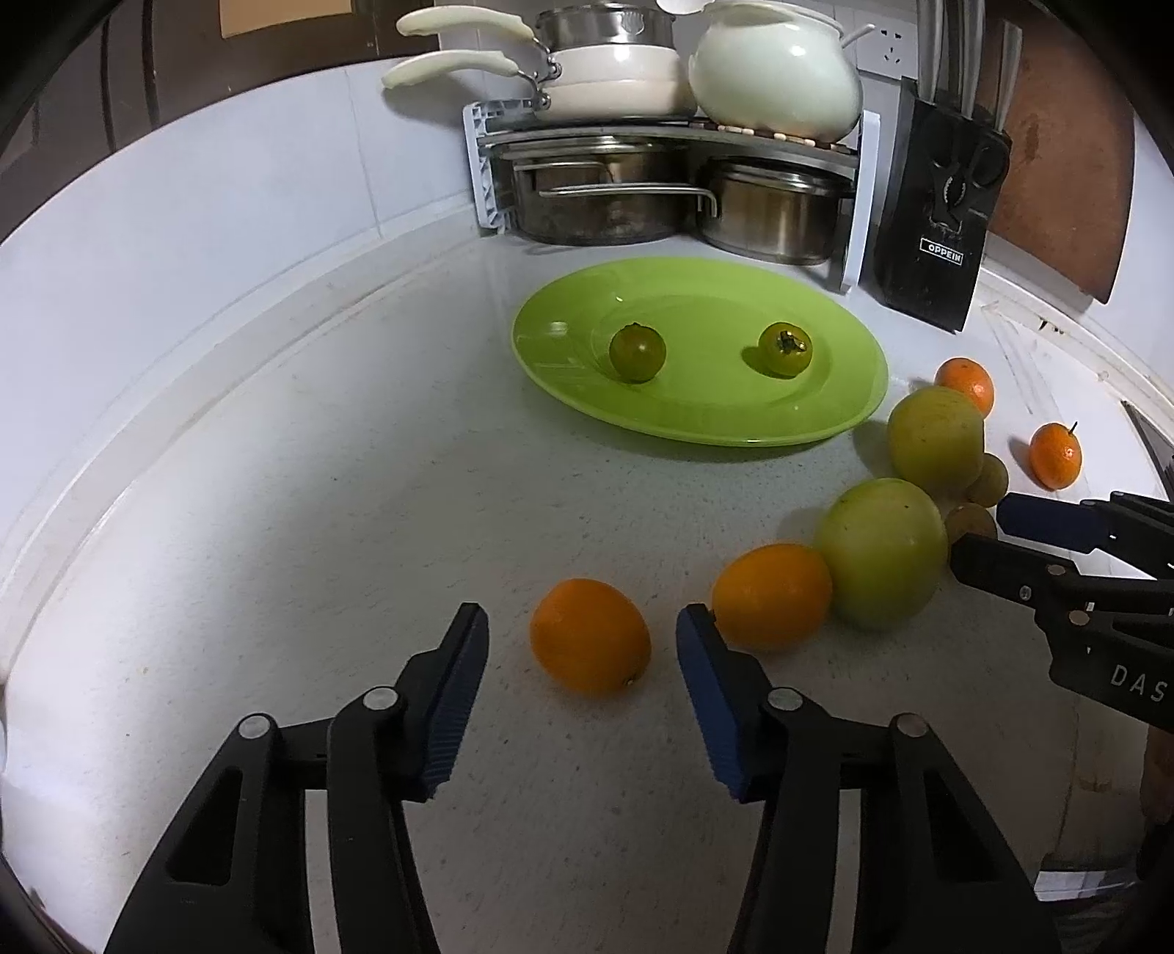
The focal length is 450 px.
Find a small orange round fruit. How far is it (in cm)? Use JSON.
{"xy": [588, 634], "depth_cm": 11.5}
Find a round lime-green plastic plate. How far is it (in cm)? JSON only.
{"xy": [711, 392], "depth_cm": 21.5}
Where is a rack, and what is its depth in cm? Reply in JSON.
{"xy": [495, 124], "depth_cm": 36.2}
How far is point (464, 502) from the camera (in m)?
0.185
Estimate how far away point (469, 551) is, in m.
0.169
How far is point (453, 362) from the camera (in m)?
0.263
